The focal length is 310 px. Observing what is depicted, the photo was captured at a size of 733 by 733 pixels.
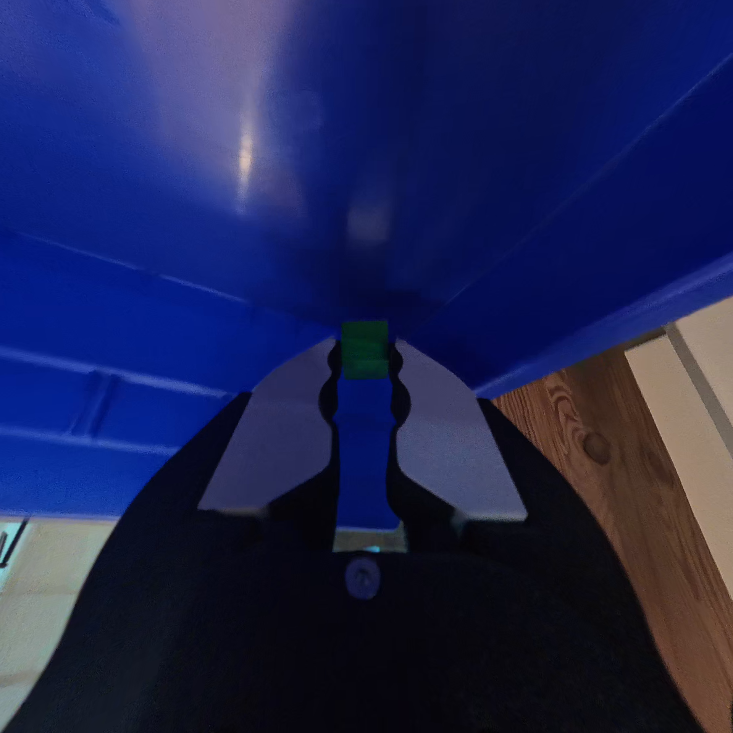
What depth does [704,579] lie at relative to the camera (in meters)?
0.289

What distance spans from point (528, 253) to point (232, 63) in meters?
0.108

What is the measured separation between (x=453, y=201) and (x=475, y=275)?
0.039 metres

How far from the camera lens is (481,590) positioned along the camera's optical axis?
0.048m

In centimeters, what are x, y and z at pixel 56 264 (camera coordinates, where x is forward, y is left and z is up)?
(12.2, 12.3, 4.0)

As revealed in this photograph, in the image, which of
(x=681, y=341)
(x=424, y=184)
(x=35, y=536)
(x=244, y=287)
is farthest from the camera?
(x=35, y=536)

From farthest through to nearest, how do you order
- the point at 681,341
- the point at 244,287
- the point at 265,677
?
the point at 681,341 > the point at 244,287 > the point at 265,677

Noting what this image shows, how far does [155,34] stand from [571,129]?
11.1cm

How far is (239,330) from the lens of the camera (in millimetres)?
147

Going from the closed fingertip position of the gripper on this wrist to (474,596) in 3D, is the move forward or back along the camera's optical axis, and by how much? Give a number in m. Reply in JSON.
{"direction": "back", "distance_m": 0.096}

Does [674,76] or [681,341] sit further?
[681,341]

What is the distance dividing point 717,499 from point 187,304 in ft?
6.080

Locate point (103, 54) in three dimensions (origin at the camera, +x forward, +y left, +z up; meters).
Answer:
(0.076, 0.065, 0.077)

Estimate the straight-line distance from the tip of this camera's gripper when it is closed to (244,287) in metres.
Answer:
0.063

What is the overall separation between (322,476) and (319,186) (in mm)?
93

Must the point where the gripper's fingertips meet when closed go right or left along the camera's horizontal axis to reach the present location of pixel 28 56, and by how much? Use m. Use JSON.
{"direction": "left", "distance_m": 0.084}

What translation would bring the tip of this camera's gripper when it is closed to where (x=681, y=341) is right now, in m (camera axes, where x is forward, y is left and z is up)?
(1.245, -1.424, 0.101)

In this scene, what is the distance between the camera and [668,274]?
0.255ft

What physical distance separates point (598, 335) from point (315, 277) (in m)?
0.109

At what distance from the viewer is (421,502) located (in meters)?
0.068

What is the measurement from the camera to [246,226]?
118 millimetres

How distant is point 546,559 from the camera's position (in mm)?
56

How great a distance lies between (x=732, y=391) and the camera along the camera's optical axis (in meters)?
1.222

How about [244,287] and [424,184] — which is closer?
[424,184]

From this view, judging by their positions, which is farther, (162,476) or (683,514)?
(683,514)

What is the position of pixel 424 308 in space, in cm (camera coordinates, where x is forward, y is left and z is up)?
(15.7, -3.0, 3.0)

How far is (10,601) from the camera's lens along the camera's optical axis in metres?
2.999
